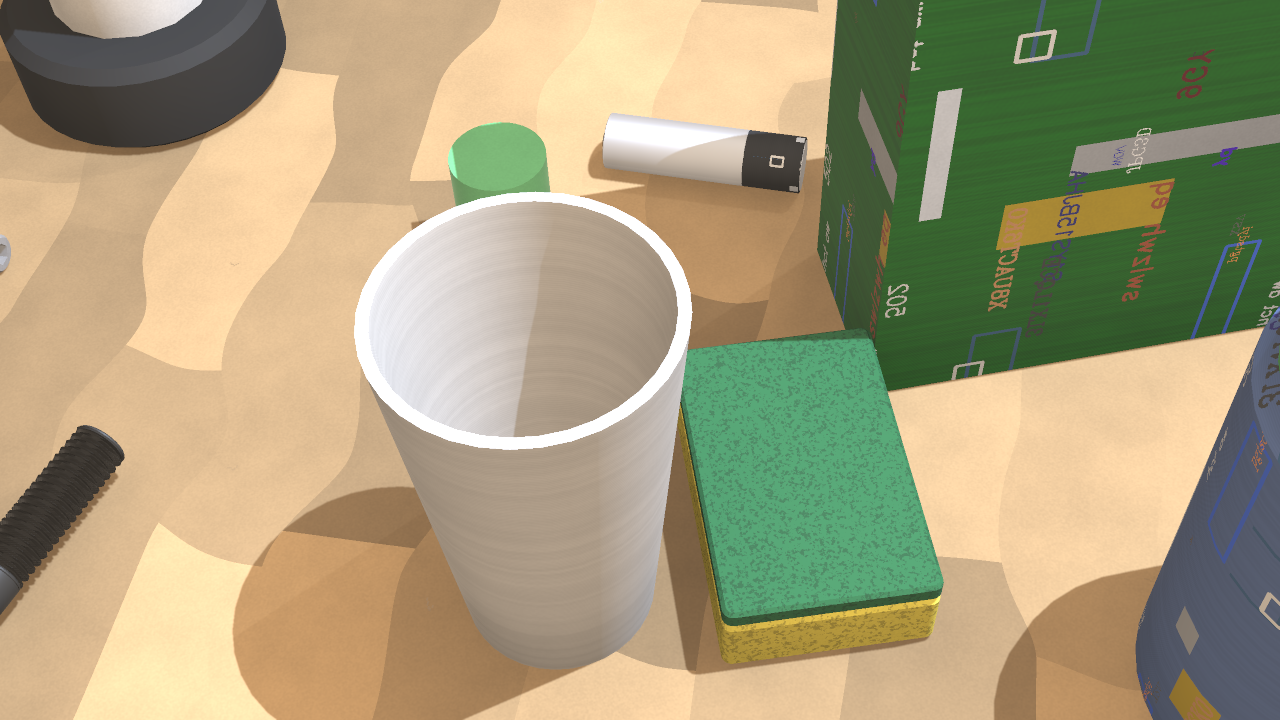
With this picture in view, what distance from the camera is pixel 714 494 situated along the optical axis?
41.3 centimetres

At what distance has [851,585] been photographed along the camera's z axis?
39.4 cm

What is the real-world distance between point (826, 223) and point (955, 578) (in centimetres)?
11.8

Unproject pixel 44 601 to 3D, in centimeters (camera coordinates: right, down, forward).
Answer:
(-16.2, 6.6, 43.0)

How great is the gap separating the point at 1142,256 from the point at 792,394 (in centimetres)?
10.5

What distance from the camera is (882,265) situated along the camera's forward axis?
16.66 inches

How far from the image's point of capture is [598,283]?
373mm

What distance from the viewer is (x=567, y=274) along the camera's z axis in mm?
375

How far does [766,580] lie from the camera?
39.6cm

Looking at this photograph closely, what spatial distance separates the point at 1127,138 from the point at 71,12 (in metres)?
0.337

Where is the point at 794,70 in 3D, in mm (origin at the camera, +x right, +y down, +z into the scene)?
(54, -102, 556)

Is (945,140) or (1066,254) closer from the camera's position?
(945,140)

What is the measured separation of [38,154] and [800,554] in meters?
0.308

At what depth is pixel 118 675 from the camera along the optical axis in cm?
41.5

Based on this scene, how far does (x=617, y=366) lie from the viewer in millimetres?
389

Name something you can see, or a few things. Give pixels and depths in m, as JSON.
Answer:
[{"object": "battery", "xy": [705, 152], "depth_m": 0.509}, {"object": "sponge", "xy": [804, 498], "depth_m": 0.411}]

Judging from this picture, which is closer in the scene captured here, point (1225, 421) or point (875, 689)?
point (1225, 421)

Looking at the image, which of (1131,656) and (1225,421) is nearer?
(1225,421)
